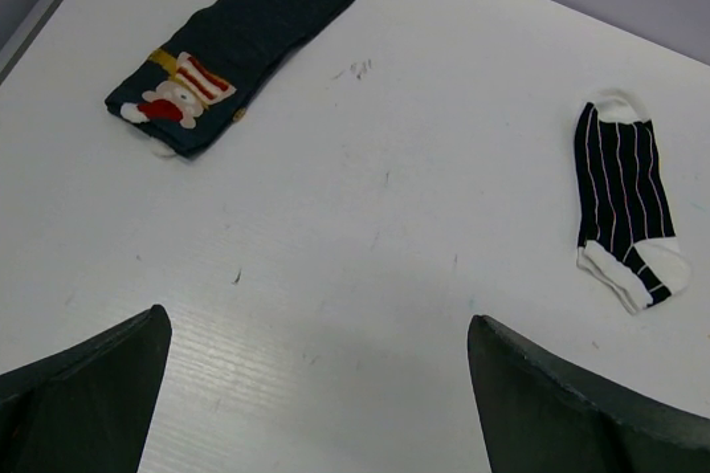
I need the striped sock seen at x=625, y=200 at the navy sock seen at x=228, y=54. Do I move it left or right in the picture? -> Left
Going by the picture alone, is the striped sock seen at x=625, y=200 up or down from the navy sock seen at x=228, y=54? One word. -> Down
